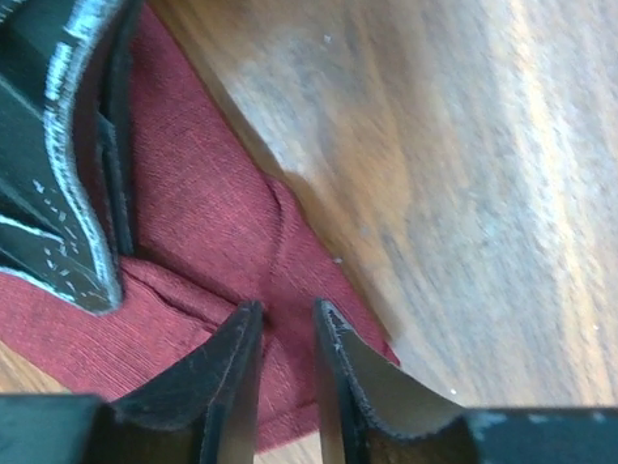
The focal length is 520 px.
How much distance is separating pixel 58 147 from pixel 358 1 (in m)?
0.089

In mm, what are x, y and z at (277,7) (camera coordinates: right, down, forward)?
(-9, -62, 143)

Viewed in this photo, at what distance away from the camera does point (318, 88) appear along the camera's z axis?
5.87 inches

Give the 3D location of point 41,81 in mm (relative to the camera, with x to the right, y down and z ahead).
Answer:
(-47, -26, 89)

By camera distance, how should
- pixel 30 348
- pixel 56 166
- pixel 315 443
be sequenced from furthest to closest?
pixel 315 443
pixel 30 348
pixel 56 166

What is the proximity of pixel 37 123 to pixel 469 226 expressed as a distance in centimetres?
11.9

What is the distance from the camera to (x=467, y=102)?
0.147 m

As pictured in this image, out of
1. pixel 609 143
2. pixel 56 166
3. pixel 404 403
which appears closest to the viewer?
pixel 404 403

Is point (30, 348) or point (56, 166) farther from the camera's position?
point (30, 348)

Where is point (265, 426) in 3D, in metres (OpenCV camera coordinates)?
(-0.014, 0.063, 0.165)

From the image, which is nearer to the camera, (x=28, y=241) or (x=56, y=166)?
(x=56, y=166)

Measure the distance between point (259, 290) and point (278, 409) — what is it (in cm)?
4.0

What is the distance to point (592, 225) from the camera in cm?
15.4

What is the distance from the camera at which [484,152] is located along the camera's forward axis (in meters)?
0.150

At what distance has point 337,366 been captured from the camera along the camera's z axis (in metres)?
0.098

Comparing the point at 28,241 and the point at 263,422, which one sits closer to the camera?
the point at 28,241

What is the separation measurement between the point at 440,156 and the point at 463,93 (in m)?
0.018

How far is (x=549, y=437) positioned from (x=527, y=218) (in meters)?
0.134

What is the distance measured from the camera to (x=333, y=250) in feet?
0.540

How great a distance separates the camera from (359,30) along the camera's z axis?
14.3cm

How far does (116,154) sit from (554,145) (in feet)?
0.391

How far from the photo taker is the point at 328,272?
157 mm

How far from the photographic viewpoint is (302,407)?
0.529ft
